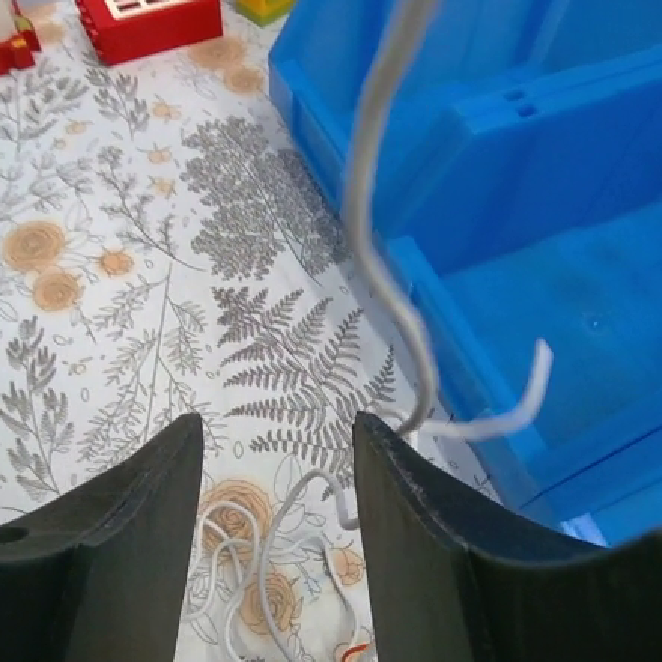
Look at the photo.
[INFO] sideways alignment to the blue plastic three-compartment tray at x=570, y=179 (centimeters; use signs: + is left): -15.8
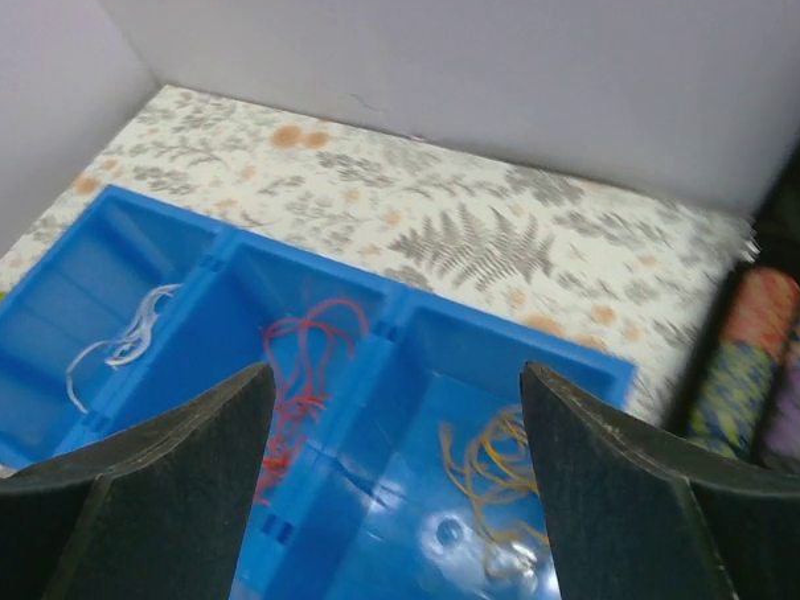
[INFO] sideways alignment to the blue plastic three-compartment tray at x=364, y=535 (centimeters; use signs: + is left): 2.6
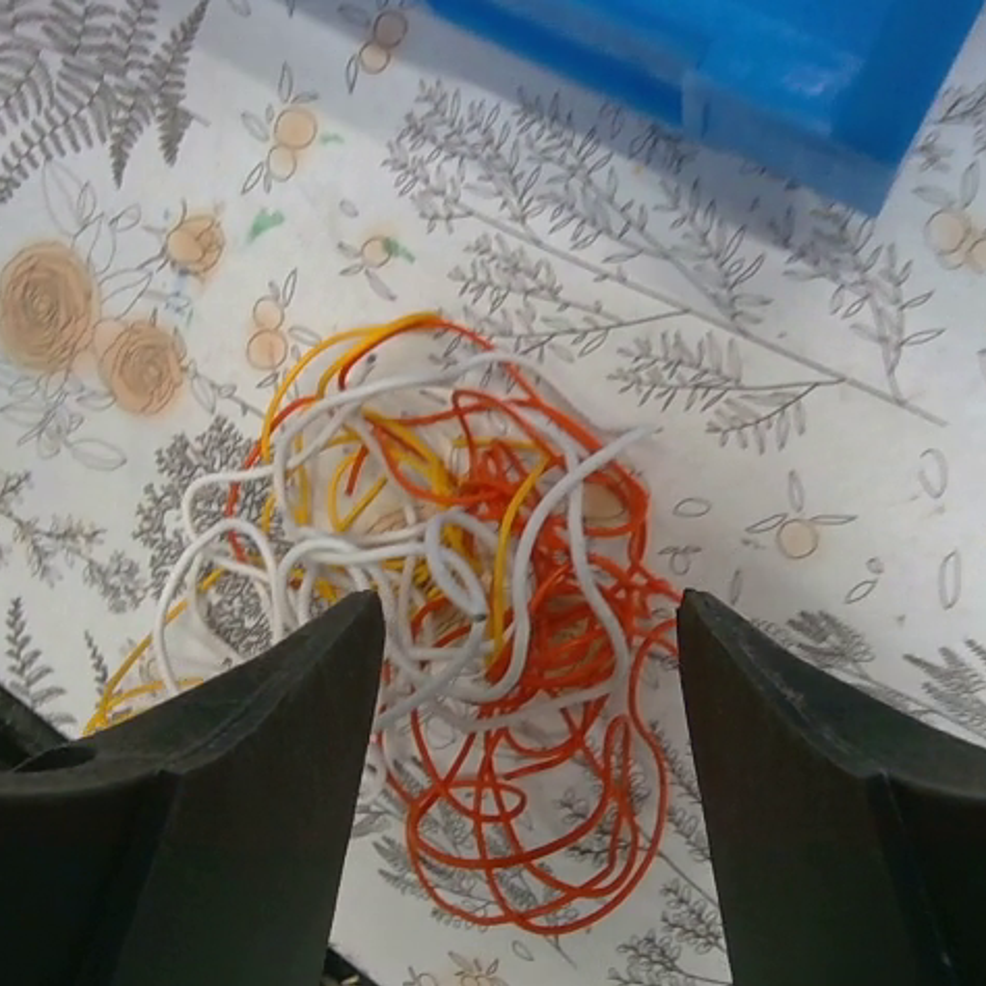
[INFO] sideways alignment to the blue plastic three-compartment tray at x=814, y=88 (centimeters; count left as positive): -4.8
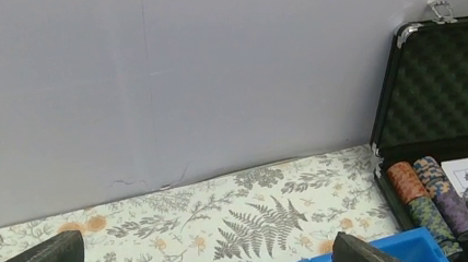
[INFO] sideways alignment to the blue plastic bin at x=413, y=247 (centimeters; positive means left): -24.1
